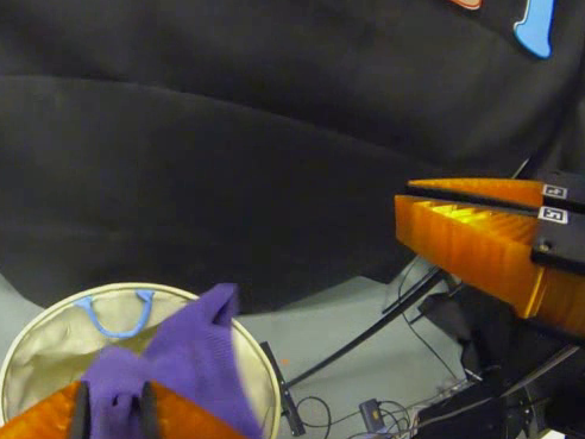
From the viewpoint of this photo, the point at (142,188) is 50.1 cm away.
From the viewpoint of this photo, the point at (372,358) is 92.9 cm away.
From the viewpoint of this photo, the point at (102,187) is 47.9 cm away.
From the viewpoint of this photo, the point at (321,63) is 44.4 cm away.
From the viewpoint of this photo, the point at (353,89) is 48.4 cm away.
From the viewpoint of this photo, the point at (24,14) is 28.0 cm away.
